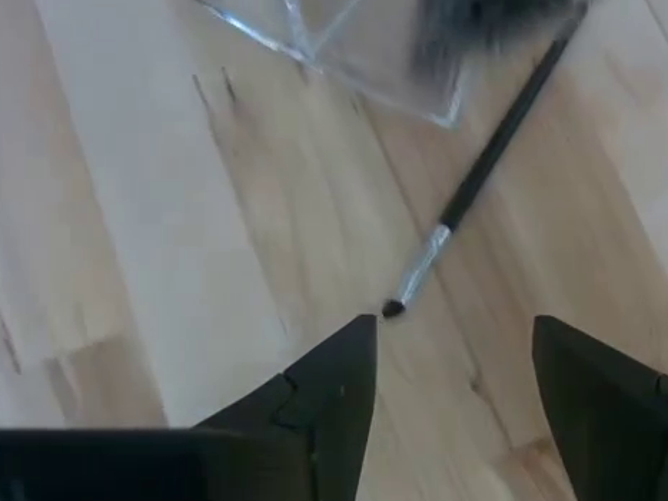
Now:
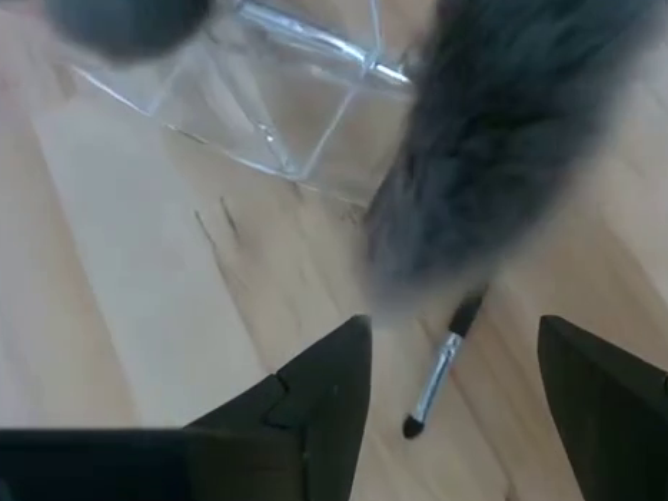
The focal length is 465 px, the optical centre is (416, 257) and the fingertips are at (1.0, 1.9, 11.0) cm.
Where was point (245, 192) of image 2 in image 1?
[247, 64]
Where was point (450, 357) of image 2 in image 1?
[437, 249]
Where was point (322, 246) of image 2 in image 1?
[322, 128]
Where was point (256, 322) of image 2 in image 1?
[248, 195]
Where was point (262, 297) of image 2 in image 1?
[256, 169]
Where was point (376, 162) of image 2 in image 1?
[386, 52]
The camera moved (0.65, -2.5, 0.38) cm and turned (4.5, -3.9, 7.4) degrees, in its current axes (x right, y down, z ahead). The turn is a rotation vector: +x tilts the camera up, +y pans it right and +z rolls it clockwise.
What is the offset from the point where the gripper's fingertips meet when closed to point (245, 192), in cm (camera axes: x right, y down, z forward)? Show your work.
Same point in image 1: (247, 64)
Lens distortion: small
With the camera's turn undone = (247, 64) rotated by (-4.5, 3.9, -7.4) degrees = (266, 129)
Shift in y = 129 - 192 = -63 px
Pixels from centre = 129 - 257 = -128 px
Depth = (focal length × move down - pixels from centre × move ahead) / shift = (465 × (-2.5) - (-128) × 0.38) / (-63) = (-1162.5 - (-48.64)) / (-63) = -1113.86 / (-63) = 17.7 cm
Right of the camera = (x - centre x) × depth / focal length = (245 - 416) × 17.7 / 465 = -6.5 cm
Down from the camera = (y - centre y) × depth / focal length = (192 - 257) × 17.7 / 465 = -2.5 cm
From the fingertips = (right, down, depth) - fingertips = (-6.5, -2.5, 17.7) - (1.0, 1.9, 11.0) = (-7.5, -4.4, 6.7) cm
Between the fingers? no
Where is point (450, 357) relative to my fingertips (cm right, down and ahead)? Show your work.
Same point in image 1: (437, 249)
Lens distortion: small
With the camera's turn undone = (437, 249) rotated by (-4.5, 3.9, -7.4) degrees = (470, 281)
Shift in y = 281 - 357 = -76 px
Pixels from centre = 281 - 257 = 24 px
Depth = (focal length × move down - pixels from centre × move ahead) / shift = (465 × (-2.5) - 24 × 0.38) / (-76) = (-1162.5 - 9.12) / (-76) = -1171.62 / (-76) = 15.4 cm
Right of the camera = (x - centre x) × depth / focal length = (450 - 416) × 15.4 / 465 = 1.1 cm
Down from the camera = (y - centre y) × depth / focal length = (357 - 257) × 15.4 / 465 = 3.3 cm
From the fingertips = (right, down, depth) - fingertips = (1.1, 3.3, 15.4) - (1.0, 1.9, 11.0) = (0.1, 1.4, 4.4) cm
Between the fingers? no
